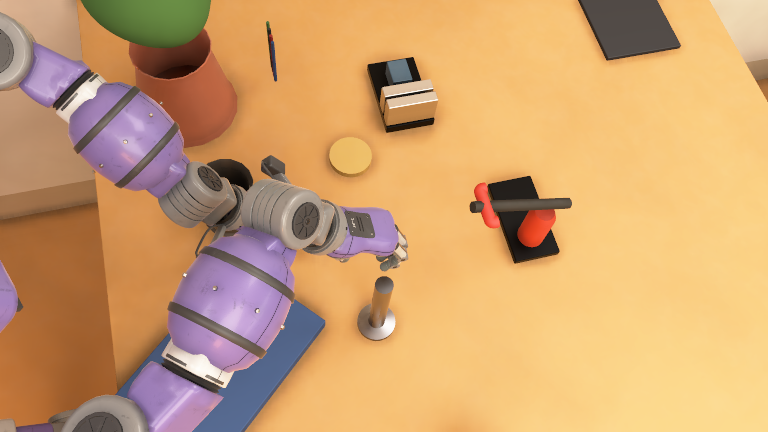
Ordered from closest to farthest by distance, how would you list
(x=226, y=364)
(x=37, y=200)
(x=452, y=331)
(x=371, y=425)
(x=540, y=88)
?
(x=226, y=364) < (x=371, y=425) < (x=452, y=331) < (x=540, y=88) < (x=37, y=200)

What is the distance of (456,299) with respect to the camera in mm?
1181

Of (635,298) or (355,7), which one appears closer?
(635,298)

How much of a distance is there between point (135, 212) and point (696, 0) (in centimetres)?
118.8

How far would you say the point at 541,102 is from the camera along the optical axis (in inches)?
53.77

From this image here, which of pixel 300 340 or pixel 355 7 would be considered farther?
pixel 355 7

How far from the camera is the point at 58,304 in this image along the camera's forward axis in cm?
195.5

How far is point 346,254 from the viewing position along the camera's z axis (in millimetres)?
869

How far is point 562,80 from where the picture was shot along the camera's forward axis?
1392 mm

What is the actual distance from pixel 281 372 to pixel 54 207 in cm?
127.8

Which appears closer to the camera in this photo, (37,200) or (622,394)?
(622,394)

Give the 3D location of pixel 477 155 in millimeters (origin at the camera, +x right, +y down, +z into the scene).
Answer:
(168, -108, 1304)

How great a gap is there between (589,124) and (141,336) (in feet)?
2.840

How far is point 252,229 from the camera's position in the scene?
0.785 m

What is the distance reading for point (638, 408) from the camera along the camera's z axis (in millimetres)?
1125

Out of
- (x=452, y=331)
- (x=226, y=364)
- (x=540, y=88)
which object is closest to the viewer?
(x=226, y=364)

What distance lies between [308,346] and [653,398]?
54.3cm

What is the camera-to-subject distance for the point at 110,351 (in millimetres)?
1911

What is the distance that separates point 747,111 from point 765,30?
0.987 metres

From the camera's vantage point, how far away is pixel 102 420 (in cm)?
69.8

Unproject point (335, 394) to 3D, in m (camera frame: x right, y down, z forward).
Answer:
(-0.073, 0.270, 1.099)

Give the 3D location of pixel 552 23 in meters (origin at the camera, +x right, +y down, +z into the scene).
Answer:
(0.336, -0.384, 1.453)

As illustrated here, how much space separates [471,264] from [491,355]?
15.5 centimetres
